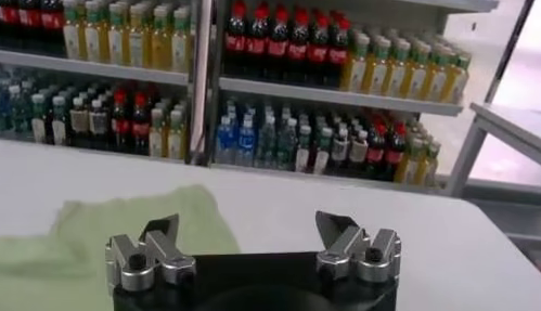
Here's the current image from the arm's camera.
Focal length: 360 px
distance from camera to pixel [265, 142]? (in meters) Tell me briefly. 1.35 metres, roughly.
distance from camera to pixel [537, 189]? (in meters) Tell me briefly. 2.19 metres, roughly.
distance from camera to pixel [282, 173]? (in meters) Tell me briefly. 1.36 metres, roughly.
